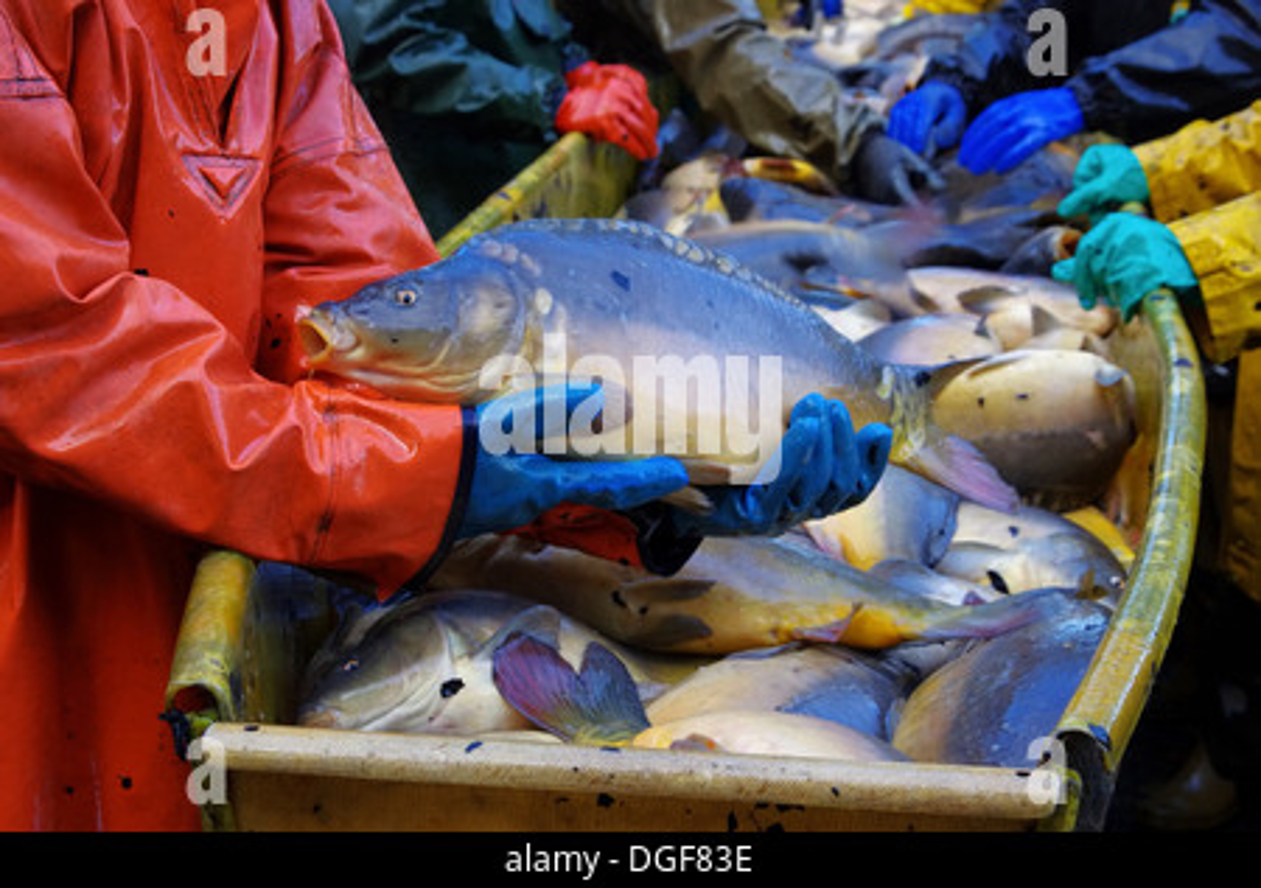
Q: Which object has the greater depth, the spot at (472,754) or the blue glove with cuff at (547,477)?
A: blue glove with cuff at (547,477)
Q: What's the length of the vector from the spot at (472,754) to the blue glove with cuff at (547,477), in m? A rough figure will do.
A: 0.3
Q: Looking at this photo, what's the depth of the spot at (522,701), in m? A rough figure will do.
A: 1.5
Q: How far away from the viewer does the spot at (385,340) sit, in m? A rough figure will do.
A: 1.5
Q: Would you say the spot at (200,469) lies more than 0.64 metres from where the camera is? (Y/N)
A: Y.
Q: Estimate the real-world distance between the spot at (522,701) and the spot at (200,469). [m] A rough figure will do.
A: 0.3
